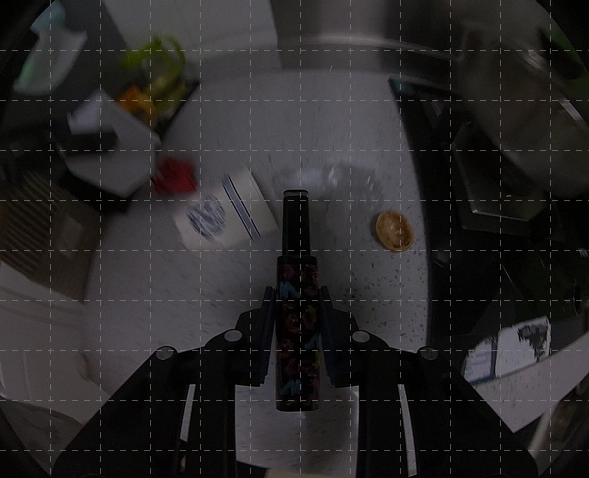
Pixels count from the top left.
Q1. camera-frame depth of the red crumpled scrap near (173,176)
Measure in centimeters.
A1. Maybe 21.8 centimeters.

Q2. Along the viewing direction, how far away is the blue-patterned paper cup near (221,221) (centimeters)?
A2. About 19.6 centimeters.

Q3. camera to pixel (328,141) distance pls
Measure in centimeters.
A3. It's 24.3 centimeters away.

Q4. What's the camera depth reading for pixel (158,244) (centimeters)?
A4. It's roughly 22.3 centimeters from the lens.

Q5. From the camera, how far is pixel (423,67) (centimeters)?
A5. I'd say 25.7 centimeters.

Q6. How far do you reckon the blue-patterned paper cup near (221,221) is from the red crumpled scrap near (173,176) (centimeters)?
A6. 8.8 centimeters

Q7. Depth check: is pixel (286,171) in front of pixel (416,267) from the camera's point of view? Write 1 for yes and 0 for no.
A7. 0

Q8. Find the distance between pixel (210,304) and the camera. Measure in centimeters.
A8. 19.1 centimeters.

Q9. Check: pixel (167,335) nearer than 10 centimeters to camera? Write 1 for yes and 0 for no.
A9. 0

